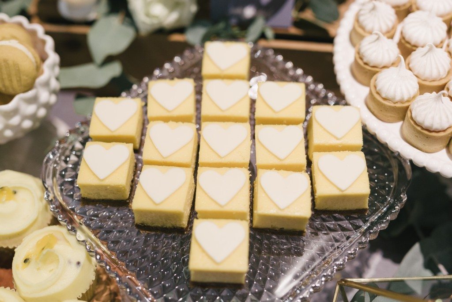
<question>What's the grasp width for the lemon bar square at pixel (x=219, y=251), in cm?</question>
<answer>4.2 centimetres</answer>
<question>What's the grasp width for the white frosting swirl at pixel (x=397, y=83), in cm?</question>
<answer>3.5 centimetres</answer>
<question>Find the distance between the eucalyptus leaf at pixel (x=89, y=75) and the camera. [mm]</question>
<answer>605 millimetres</answer>
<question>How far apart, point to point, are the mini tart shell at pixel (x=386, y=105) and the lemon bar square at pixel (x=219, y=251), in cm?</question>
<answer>16.9 centimetres</answer>
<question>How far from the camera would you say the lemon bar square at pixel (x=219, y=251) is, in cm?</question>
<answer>46.4 centimetres</answer>
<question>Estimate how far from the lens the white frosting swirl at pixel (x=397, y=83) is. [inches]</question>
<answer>19.4 inches</answer>
